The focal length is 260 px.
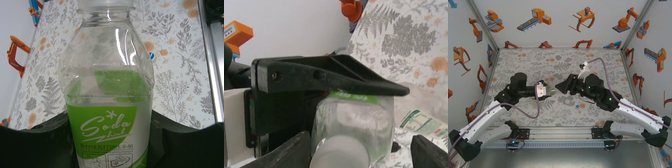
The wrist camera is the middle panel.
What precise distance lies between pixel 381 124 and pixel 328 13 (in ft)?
2.11

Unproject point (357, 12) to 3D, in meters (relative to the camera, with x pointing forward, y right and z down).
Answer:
(0.830, 0.070, -0.226)

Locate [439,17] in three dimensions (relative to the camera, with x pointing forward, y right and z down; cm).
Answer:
(53.0, 21.8, -14.0)

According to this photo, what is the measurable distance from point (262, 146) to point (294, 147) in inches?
4.70

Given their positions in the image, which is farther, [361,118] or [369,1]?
[369,1]

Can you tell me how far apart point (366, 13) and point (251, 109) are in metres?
0.59

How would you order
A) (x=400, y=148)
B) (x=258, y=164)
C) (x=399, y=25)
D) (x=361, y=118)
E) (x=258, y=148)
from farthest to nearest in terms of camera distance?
(x=399, y=25) → (x=400, y=148) → (x=258, y=148) → (x=361, y=118) → (x=258, y=164)

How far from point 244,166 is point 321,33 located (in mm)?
722

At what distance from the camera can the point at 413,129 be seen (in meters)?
0.39

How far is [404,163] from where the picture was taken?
1.589ft

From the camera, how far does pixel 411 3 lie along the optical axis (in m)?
0.61

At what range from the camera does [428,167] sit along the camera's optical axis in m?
0.10

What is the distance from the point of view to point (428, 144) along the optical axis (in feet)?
0.39

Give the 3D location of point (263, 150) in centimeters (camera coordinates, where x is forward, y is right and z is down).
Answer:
(22.7, -6.3, 5.8)

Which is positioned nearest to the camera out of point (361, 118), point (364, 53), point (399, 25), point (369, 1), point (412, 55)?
point (361, 118)

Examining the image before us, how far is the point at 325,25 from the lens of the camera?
792 millimetres

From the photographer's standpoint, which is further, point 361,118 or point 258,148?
point 258,148

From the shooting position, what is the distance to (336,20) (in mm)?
804

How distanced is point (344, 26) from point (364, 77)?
2.018 ft

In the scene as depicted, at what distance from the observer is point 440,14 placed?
0.53 metres

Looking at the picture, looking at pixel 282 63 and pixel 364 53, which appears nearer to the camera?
pixel 282 63

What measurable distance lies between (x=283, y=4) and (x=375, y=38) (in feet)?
0.85

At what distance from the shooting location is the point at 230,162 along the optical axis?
0.21m
